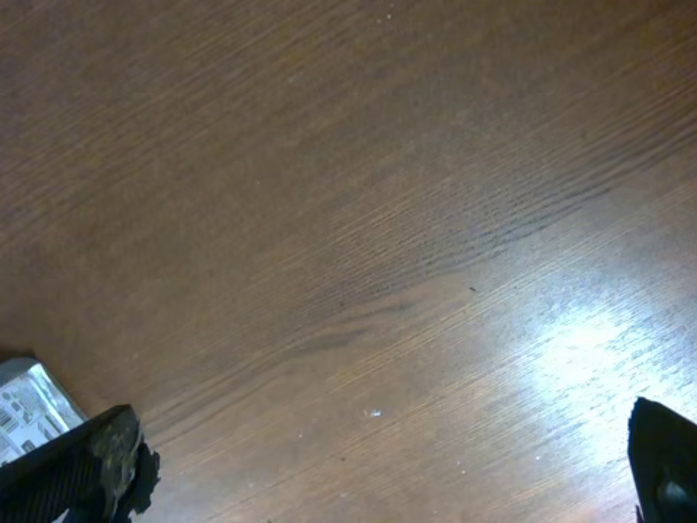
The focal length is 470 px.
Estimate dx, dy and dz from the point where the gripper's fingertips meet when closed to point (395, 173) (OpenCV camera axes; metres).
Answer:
(0.028, -0.092, 0.215)

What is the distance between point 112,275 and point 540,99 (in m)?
0.306

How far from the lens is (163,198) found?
310mm

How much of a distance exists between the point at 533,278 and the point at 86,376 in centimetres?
32.1

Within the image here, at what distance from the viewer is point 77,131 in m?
0.299

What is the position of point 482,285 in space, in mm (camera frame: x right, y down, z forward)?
(95, 17, 328)

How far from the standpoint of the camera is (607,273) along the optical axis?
0.328m

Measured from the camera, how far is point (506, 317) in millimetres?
334

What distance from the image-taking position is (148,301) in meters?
0.324

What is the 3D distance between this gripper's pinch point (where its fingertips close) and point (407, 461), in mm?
290

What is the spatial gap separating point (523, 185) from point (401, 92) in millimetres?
103

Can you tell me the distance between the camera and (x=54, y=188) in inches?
12.07

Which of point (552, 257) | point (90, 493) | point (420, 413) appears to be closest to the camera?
point (90, 493)

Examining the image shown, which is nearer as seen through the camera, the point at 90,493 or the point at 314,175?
the point at 90,493

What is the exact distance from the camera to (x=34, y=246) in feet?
1.030

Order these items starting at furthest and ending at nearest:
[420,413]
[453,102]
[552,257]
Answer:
[420,413], [552,257], [453,102]

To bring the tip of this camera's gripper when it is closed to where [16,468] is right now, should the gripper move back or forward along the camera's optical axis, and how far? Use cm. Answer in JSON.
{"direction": "back", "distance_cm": 2.6}

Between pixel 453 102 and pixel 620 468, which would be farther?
pixel 620 468

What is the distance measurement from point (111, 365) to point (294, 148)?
19.7 cm

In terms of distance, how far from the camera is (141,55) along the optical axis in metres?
0.291

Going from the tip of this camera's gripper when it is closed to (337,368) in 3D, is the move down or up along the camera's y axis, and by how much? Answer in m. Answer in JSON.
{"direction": "down", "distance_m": 0.042}

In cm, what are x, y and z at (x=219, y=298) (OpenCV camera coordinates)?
(-8.7, 2.5, 32.5)

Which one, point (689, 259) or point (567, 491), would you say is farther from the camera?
point (567, 491)

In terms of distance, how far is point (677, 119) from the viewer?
0.306 m

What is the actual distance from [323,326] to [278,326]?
1.23 inches

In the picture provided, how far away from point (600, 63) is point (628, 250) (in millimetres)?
129

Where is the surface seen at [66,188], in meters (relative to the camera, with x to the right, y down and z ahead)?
(-0.180, -0.047, 0.307)
